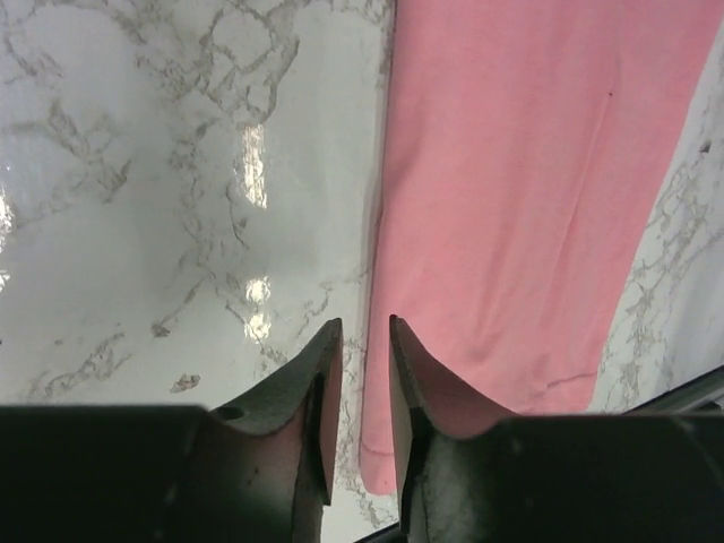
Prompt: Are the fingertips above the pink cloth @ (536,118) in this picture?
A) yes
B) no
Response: B

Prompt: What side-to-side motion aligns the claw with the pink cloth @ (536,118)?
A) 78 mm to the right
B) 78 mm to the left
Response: A

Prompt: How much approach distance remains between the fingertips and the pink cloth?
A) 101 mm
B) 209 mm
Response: A

